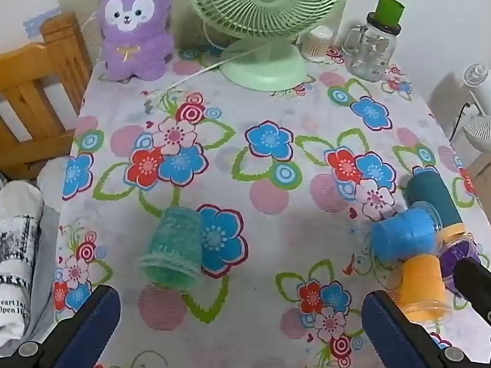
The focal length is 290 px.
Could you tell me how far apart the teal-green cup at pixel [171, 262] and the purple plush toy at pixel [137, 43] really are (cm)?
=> 38.6 centimeters
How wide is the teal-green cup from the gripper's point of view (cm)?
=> 5.6 centimeters
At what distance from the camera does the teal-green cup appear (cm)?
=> 27.6 centimeters
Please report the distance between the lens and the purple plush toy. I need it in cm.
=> 43.0 centimeters
